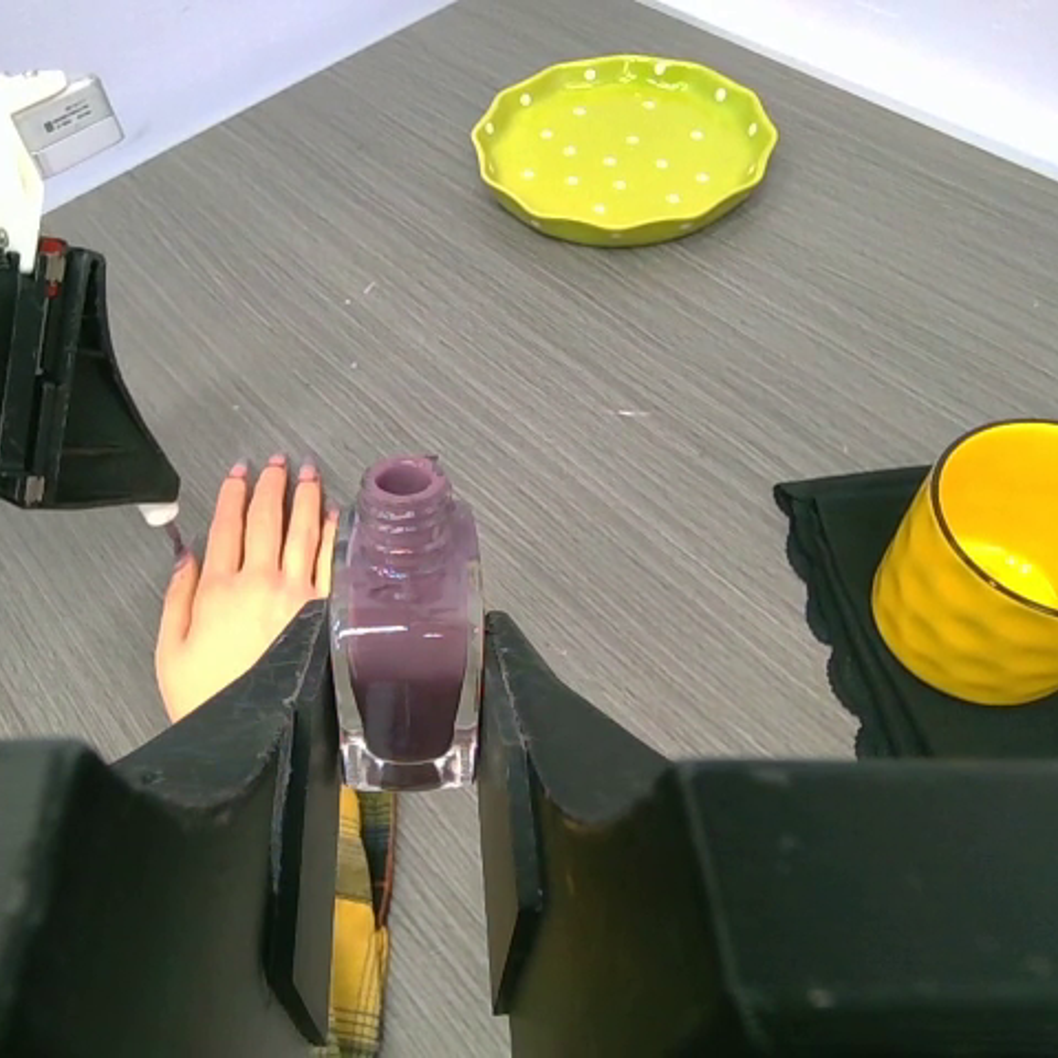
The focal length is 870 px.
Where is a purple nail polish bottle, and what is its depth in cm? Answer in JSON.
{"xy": [406, 589], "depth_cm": 11.3}
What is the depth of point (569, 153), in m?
0.585
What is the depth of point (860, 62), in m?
0.609
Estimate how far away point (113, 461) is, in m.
0.361
